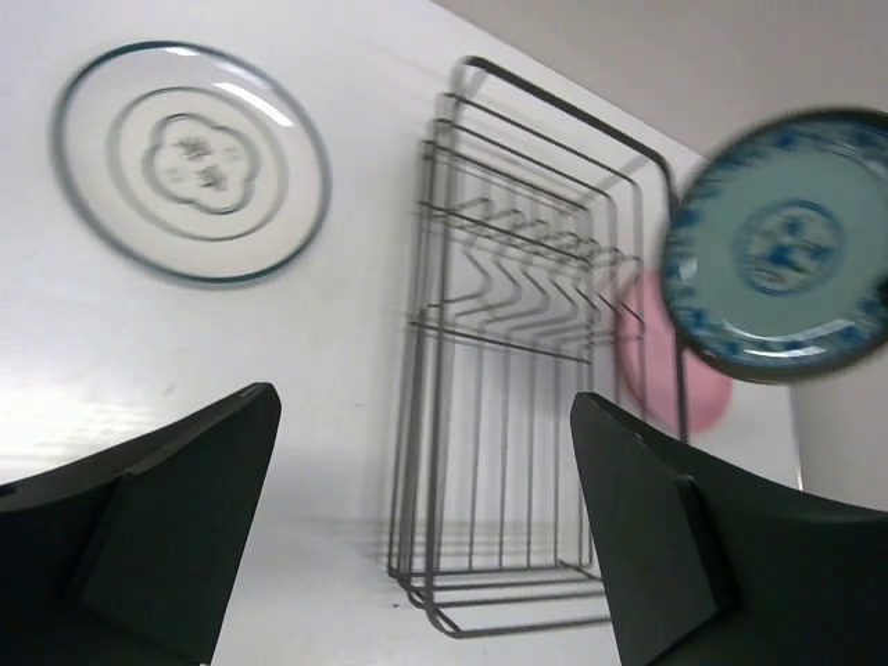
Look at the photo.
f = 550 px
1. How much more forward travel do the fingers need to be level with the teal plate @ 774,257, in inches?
about 5.9 inches
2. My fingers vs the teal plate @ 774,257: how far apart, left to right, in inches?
7.6 inches right
